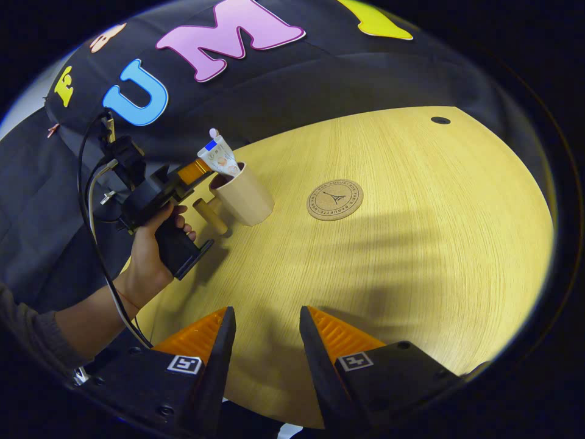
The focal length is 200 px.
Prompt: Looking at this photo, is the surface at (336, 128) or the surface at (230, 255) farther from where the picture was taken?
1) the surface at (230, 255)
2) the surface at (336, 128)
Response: 2

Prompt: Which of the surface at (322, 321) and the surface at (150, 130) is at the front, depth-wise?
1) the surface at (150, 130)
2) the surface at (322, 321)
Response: 2

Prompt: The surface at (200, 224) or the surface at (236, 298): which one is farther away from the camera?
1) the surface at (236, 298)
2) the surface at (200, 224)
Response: 2

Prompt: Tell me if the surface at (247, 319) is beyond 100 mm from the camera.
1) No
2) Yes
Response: 2

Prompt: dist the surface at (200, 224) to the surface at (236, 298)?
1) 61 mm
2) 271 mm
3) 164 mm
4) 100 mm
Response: 2

